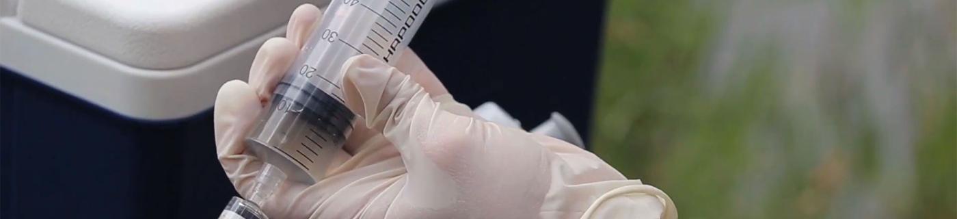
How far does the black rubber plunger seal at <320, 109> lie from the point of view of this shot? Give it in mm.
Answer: 518 millimeters.
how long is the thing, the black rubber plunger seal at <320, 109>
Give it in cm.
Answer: 2.8 centimeters.
